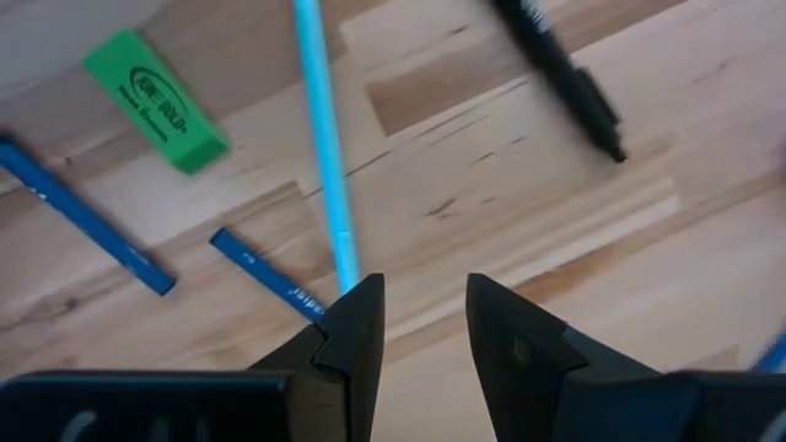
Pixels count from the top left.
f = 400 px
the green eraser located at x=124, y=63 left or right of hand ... Left
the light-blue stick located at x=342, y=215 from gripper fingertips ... 2.6 inches
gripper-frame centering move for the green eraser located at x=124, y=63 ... 4.0 inches to the left; 2.4 inches up
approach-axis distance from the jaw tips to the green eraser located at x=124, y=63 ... 1.8 inches
